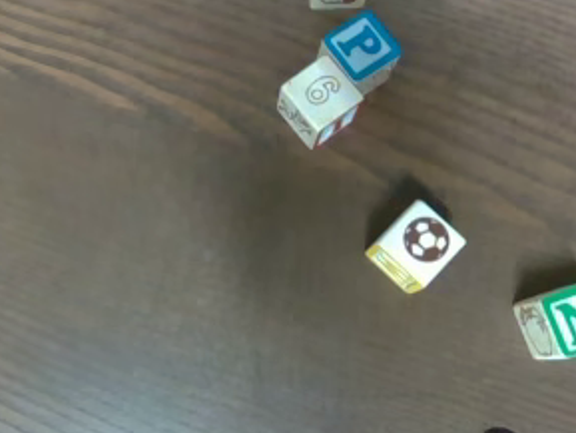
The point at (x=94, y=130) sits 341 mm from the camera.
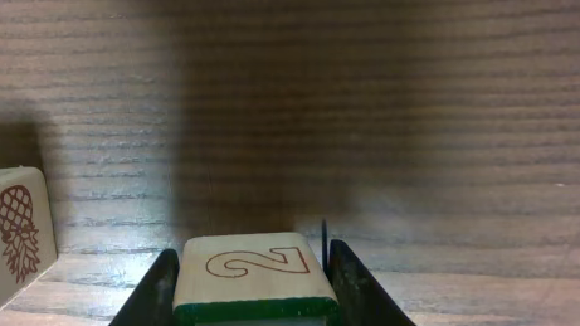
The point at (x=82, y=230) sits 115 mm from the camera.
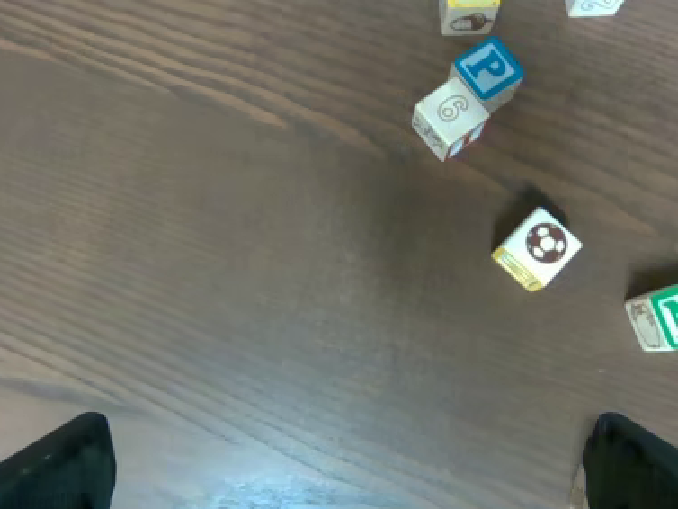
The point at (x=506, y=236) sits 332 mm from the camera.
